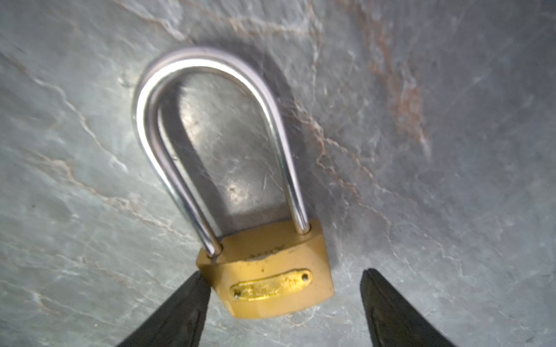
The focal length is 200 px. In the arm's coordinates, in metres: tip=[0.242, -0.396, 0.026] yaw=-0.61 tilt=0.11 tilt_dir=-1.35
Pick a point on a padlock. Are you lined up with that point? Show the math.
Padlock: at (264, 279)
Going straight down, the gripper lands at: (279, 283)
Offset right in the picture: about -0.007 m
Offset up in the picture: about 0.010 m
Picture right, in the arm's axes = (cos(yaw), sin(yaw)) = (cos(-0.61), sin(-0.61)) = (0.820, -0.573)
Picture up, in the arm's axes = (-sin(yaw), cos(yaw)) = (0.573, 0.820)
Move = offset right * picture right + offset up * picture up = -0.007 * (0.820, -0.573) + 0.010 * (0.573, 0.820) = (0.000, 0.012) m
New position = tip + move = (0.242, -0.396) + (0.000, 0.012) = (0.242, -0.384) m
Distance to move = sqrt(0.000^2 + 0.012^2) = 0.012 m
Lined up (within 0.02 m)? 0.012 < 0.02, so yes
